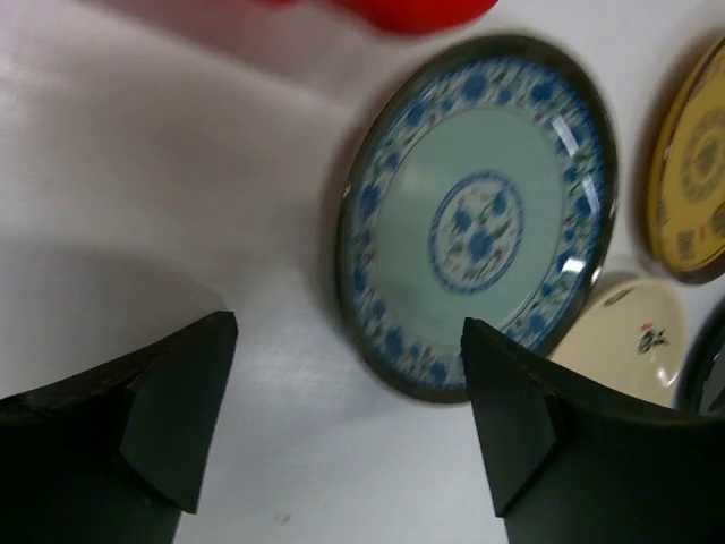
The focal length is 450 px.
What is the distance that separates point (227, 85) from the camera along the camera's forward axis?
0.427 ft

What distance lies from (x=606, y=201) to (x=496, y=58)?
0.315 feet

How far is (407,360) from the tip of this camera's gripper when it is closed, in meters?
0.05

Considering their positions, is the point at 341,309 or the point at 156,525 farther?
the point at 341,309

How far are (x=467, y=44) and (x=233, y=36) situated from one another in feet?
0.26

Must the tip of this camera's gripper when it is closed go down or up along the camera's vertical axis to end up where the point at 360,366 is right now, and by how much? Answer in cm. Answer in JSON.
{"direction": "down", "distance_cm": 2.1}

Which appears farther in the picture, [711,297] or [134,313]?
[711,297]

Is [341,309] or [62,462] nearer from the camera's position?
[62,462]

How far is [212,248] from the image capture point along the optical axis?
0.14 m

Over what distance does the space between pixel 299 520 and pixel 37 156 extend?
168 mm

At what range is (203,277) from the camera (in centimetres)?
14.3

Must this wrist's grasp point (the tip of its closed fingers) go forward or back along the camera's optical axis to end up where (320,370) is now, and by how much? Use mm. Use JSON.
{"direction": "forward", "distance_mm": 26}

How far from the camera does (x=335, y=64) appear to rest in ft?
0.47

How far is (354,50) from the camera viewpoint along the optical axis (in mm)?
145

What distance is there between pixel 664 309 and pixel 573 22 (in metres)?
0.20

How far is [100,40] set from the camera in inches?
4.44

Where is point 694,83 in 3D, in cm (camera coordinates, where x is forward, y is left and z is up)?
(22.8, -17.2, 10.0)

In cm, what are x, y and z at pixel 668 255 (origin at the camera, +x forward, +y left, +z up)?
(26.6, -18.5, 1.2)

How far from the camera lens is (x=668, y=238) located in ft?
0.88

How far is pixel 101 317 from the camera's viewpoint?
132mm

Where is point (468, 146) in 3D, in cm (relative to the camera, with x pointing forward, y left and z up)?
(17.9, -4.3, 5.2)

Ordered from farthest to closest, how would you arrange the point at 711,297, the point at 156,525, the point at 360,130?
1. the point at 711,297
2. the point at 360,130
3. the point at 156,525

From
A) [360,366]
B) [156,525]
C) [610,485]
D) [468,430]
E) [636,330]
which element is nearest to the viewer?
[610,485]

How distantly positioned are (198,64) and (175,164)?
29 millimetres

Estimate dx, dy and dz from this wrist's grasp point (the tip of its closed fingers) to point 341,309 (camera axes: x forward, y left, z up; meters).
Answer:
(0.017, 0.002, 0.004)

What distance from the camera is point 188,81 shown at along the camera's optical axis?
12.5 centimetres

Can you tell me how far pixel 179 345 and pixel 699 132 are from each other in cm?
29.5
